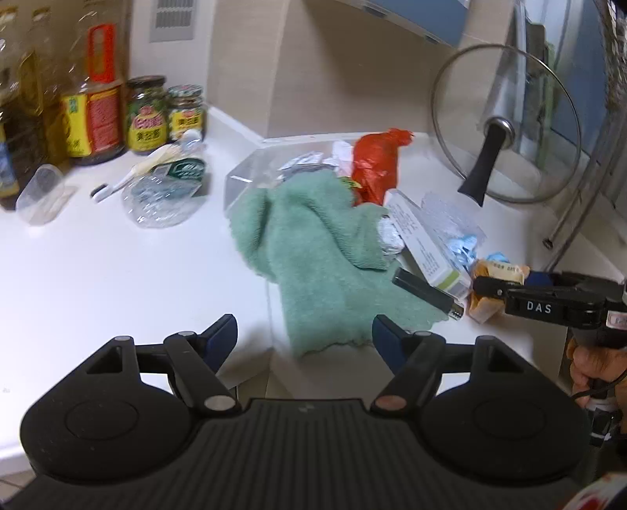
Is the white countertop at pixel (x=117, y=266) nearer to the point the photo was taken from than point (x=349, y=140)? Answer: yes
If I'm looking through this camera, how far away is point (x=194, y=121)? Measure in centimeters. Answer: around 42.4 cm
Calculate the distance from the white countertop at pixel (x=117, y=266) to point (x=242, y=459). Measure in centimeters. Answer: around 25.5 cm
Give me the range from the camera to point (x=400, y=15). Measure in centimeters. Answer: around 25.8 cm
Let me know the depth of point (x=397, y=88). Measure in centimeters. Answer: around 45.2 cm
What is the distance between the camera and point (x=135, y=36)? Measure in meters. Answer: around 0.321 m
